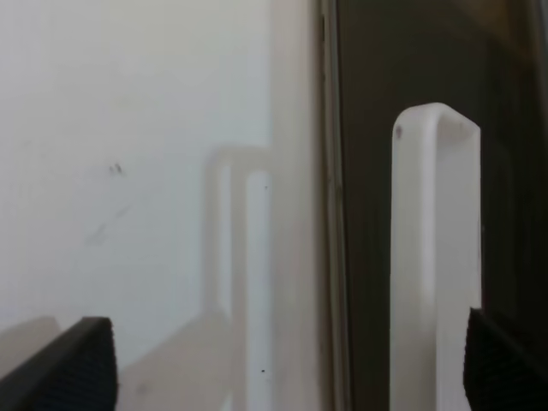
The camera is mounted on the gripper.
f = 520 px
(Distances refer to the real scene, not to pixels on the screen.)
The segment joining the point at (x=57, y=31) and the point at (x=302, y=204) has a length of 3.7 inches.
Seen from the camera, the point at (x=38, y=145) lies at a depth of 4.8 inches.
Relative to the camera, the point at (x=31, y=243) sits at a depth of 4.7 inches.
